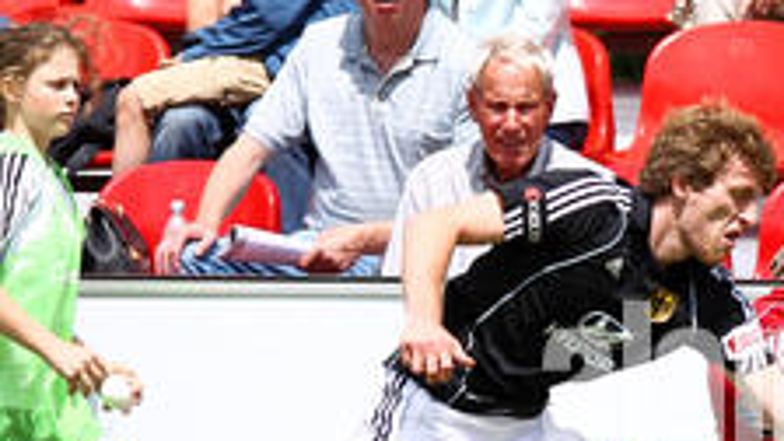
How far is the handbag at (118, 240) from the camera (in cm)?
944.5
